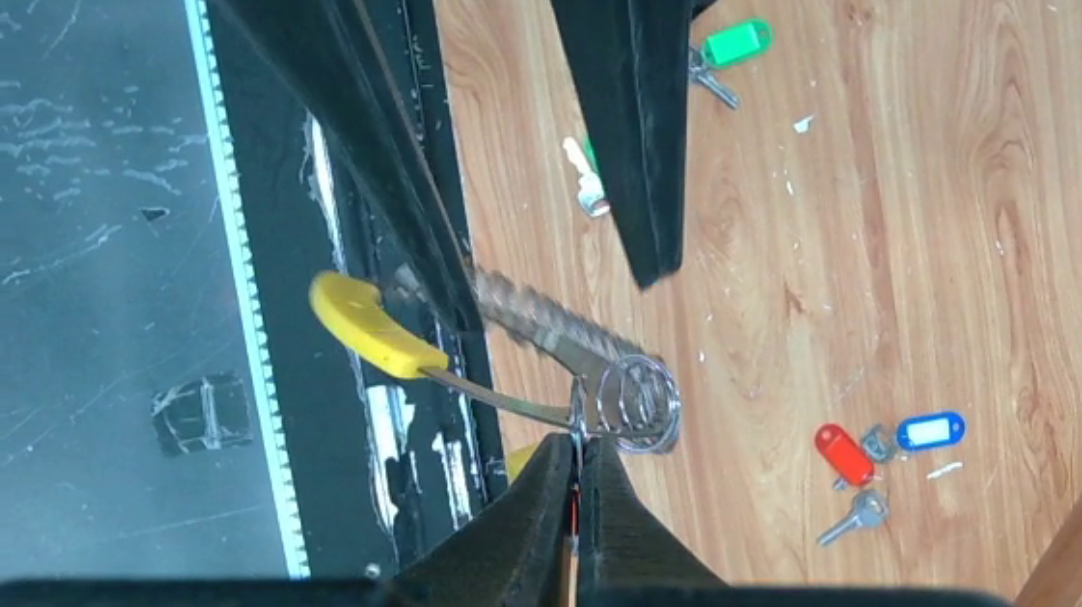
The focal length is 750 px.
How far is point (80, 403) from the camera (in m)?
0.460
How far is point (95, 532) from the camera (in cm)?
46.5
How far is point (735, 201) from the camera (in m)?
0.491
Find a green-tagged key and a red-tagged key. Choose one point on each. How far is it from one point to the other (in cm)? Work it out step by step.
Green-tagged key: at (747, 39), depth ≈ 48.2 cm
Red-tagged key: at (838, 448), depth ≈ 50.1 cm
Offset in the image plane ≈ 27.4 cm
Depth offset = 50.1 - 48.2 = 1.9 cm
Total distance = √(offset in the image plane² + depth offset²) = √(27.4² + 1.9²) = 27.5 cm
